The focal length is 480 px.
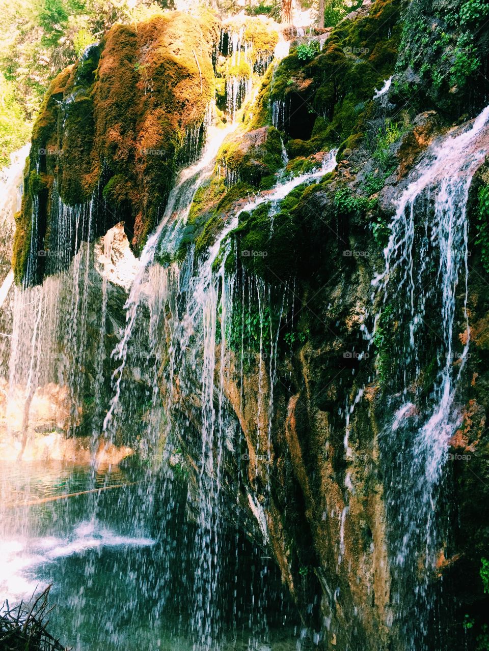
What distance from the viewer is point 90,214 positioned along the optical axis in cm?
997

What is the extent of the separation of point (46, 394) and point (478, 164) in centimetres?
1596

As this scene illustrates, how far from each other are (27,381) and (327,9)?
16.3 m

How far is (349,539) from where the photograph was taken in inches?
191

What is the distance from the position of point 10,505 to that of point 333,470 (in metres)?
9.78

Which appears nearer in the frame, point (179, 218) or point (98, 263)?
point (179, 218)

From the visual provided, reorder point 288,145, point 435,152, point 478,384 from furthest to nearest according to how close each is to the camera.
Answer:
point 288,145 > point 435,152 > point 478,384

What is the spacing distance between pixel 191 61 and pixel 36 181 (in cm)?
438

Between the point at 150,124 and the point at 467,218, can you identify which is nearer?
the point at 467,218

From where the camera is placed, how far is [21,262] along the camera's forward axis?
435 inches

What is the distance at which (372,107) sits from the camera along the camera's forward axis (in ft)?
20.3

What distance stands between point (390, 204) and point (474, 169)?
0.89m

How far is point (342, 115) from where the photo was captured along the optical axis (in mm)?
7832

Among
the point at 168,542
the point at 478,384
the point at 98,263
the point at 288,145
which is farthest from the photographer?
the point at 98,263

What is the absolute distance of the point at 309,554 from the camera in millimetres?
5531

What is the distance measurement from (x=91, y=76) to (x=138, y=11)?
7.25 m

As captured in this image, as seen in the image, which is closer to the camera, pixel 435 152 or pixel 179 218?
pixel 435 152

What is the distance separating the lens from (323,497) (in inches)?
205

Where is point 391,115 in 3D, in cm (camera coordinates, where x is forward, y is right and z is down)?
(597, 185, -264)

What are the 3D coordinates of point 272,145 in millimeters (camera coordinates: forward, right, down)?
(8016, 477, -3038)

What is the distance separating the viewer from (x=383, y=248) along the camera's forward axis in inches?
196

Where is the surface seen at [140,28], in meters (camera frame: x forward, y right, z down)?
(10.52, -2.31, -6.58)

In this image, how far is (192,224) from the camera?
321 inches
